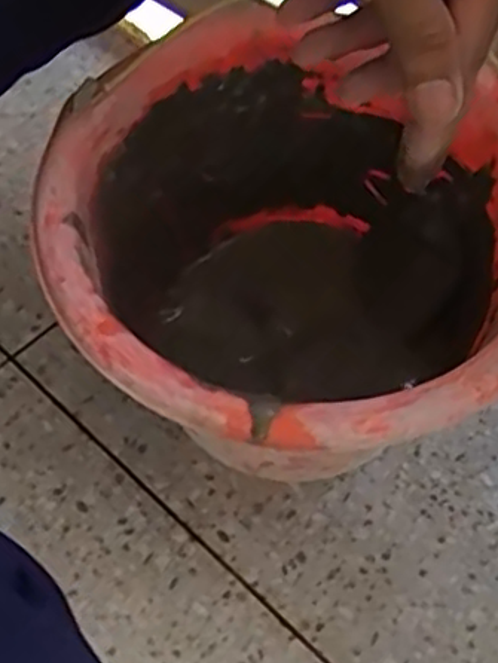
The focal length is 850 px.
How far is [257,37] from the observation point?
20.74 inches

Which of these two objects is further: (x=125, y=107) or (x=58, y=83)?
(x=58, y=83)

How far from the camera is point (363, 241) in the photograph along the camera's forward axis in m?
0.614

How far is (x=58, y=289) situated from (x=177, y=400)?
84 mm

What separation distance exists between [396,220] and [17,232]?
294 mm

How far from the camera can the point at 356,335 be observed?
0.586 m

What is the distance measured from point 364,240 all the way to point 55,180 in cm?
24.9

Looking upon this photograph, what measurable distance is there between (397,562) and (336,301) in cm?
18.2

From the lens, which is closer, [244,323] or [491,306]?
[491,306]

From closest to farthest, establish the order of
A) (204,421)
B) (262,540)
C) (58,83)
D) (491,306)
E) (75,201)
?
(204,421), (75,201), (491,306), (262,540), (58,83)

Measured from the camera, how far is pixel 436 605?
533 millimetres

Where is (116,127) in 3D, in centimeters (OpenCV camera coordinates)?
(-7.7, -12.0, 49.6)

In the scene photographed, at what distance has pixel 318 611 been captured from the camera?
527mm

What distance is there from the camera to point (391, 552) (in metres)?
0.547

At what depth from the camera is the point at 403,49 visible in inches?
12.31

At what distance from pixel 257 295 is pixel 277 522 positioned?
0.537ft

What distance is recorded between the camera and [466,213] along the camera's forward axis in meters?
0.536

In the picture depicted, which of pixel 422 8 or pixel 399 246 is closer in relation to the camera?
pixel 422 8

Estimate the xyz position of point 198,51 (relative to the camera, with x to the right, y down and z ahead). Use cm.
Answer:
(-3.1, -17.4, 52.1)

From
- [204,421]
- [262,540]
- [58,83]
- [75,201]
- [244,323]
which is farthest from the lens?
[58,83]

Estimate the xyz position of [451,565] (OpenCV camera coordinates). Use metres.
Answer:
(0.129, 0.148, 0.544)

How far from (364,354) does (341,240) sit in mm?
98

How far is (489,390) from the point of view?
0.392 metres
